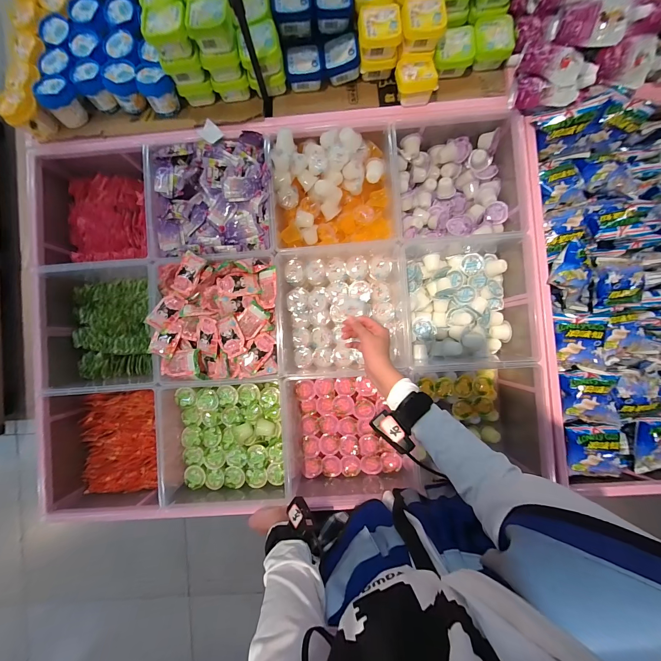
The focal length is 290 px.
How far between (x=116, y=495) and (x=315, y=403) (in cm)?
50.8

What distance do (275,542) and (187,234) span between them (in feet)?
1.97

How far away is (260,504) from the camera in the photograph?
0.59 metres

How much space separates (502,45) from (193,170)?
64.8 centimetres

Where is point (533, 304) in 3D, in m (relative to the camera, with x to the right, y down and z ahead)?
(0.395, -0.051, 0.571)

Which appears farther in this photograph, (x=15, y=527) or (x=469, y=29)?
(x=15, y=527)

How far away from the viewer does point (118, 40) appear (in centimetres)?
57.0

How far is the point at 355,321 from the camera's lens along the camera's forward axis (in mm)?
542

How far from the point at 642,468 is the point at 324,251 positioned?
2.543ft

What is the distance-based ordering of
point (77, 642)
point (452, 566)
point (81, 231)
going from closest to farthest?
point (452, 566), point (81, 231), point (77, 642)

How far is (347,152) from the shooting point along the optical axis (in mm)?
585

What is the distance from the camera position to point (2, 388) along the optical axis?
4.124 feet

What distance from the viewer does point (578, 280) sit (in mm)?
552

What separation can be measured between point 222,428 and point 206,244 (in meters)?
0.40

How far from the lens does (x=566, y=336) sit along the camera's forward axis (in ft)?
1.86

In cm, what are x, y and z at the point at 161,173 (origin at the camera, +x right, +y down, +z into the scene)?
(-34.0, -31.8, 59.0)

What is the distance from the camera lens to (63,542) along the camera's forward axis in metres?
1.50

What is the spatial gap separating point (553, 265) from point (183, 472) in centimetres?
89.4

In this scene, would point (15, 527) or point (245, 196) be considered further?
point (15, 527)

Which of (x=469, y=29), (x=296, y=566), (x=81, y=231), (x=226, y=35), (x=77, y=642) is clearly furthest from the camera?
(x=77, y=642)

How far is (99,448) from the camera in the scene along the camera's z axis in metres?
0.67

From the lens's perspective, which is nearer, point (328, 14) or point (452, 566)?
point (452, 566)

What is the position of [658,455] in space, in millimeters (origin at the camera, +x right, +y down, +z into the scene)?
(643, 245, 574)
